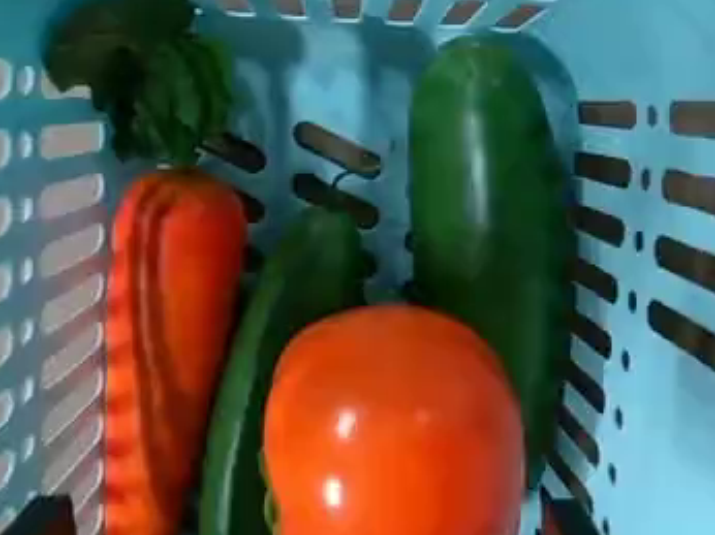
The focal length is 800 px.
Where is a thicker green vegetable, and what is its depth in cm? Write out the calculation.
Position in the image: (484, 193)
Opposite edges: (412, 259), (571, 259)
Size in pixels = 571 - 412 = 159 px
Physical size ≈ 5.1 cm
Distance = focal length * physical size / size in pixels = 800 * 5.1 / 159 = 25.7 cm
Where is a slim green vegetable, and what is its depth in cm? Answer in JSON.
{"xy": [249, 521], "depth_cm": 25.7}
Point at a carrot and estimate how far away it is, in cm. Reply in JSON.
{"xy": [166, 370], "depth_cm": 25.2}
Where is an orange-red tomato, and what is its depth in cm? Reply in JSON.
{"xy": [397, 474], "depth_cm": 19.0}
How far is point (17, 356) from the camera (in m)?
0.21
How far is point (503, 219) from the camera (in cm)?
24.7
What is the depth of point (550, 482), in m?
0.28
